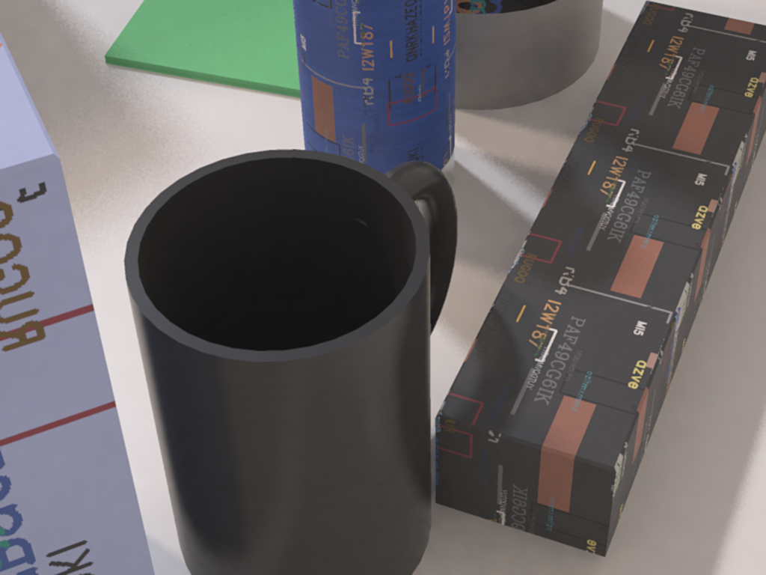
Estimate the distance that separates the spot at (608, 99) and the mug at pixel (304, 416). Answer in centimeters. 18.9 centimetres
For this image, determine the depth of the spot at (642, 311). Answer in centimeters. 41.2 centimetres
How much more depth does the box at pixel (607, 285) have than the mug at pixel (304, 416)? Answer in centimeters. 8.8 centimetres
I need to know: is the spot at (67, 378) nearer the camera than the spot at (608, 99) is? Yes
